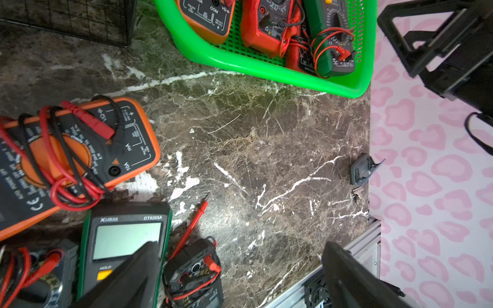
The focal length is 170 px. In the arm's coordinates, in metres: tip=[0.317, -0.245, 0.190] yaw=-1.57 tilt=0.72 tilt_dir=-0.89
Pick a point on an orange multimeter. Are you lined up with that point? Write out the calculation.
Orange multimeter: pixel (36, 203)
Where the gripper would land, going straight down: (170, 188)
Gap right in the image ≈ -0.115 m
Gap up in the image ≈ 0.010 m, after correcting for the viewing angle (in raw pixels, the point is below the landing spot)
Image right, in the arm's axes = (cos(yaw), sin(yaw)) = (cos(-1.57), sin(-1.57)) = (0.001, -1.000)
Image up, in the arm's axes = (-sin(yaw), cos(yaw)) = (1.000, 0.001)
Move = gap right · image right + gap up · image up = -0.115 · (0.001, -1.000) + 0.010 · (1.000, 0.001) = (0.010, 0.115) m
New position = tip + move = (0.317, -0.245) + (0.010, 0.115) = (0.327, -0.130) m
Length of the move = √(0.010² + 0.115²) = 0.115 m
Lined up (within 0.02 m)? 0.115 ≥ 0.02, so no
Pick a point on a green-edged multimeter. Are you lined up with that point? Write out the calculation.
Green-edged multimeter: pixel (120, 226)
Where the gripper would land, going straight down: (170, 188)
Gap right in the image ≈ -0.058 m
Gap up in the image ≈ -0.028 m
Image right, in the arm's axes = (cos(yaw), sin(yaw)) = (cos(-1.57), sin(-1.57)) = (0.001, -1.000)
Image up, in the arm's axes = (-sin(yaw), cos(yaw)) = (1.000, 0.001)
Move = gap right · image right + gap up · image up = -0.058 · (0.001, -1.000) + (-0.028) · (1.000, 0.001) = (-0.028, 0.058) m
New position = tip + move = (0.317, -0.245) + (-0.028, 0.058) = (0.289, -0.187) m
Length of the move = √((-0.028)² + 0.058²) = 0.064 m
Lined up (within 0.02 m)? 0.064 ≥ 0.02, so no
